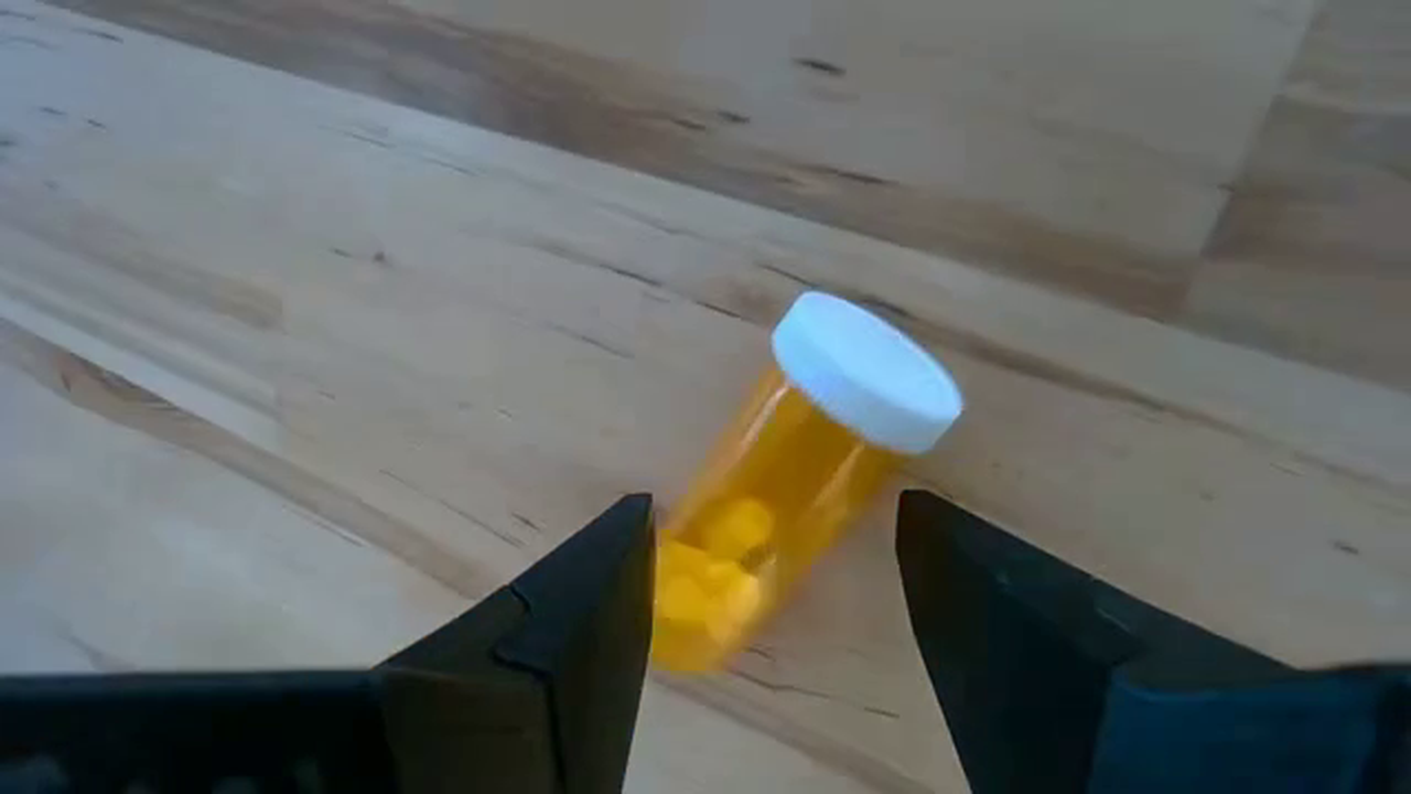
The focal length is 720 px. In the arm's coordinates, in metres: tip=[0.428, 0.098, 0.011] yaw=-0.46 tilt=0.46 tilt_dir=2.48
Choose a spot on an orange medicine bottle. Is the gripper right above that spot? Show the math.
Orange medicine bottle: at (777, 506)
Where the gripper would land: (794, 514)
Error right in the picture ≈ -0.003 m
Error up in the picture ≈ 0.002 m
Picture right, in the arm's axes = (cos(yaw), sin(yaw)) = (cos(-0.46), sin(-0.46)) = (0.896, -0.444)
Picture up, in the arm's axes = (-sin(yaw), cos(yaw)) = (0.444, 0.896)
Move = error right × picture right + error up × picture up = -0.003 × (0.896, -0.444) + 0.002 × (0.444, 0.896) = (-0.002, 0.003) m
Target = tip + move = (0.428, 0.098) + (-0.002, 0.003) = (0.426, 0.101) m
Distance to move = √((-0.002)² + 0.003²) = 0.004 m
Lined up (within 0.02 m)? 0.004 < 0.02, so yes
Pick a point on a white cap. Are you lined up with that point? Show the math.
White cap: at (867, 369)
Where the gripper would land: (794, 514)
Error right in the picture ≈ 0.012 m
Error up in the picture ≈ 0.026 m
Picture right, in the arm's axes = (cos(yaw), sin(yaw)) = (cos(-0.46), sin(-0.46)) = (0.896, -0.444)
Picture up, in the arm's axes = (-sin(yaw), cos(yaw)) = (0.444, 0.896)
Move = error right × picture right + error up × picture up = 0.012 × (0.896, -0.444) + 0.026 × (0.444, 0.896) = (0.022, 0.018) m
Target = tip + move = (0.428, 0.098) + (0.022, 0.018) = (0.450, 0.116) m
Distance to move = √(0.022² + 0.018²) = 0.028 m
Lined up (within 0.02 m)? 0.028 ≥ 0.02, so no
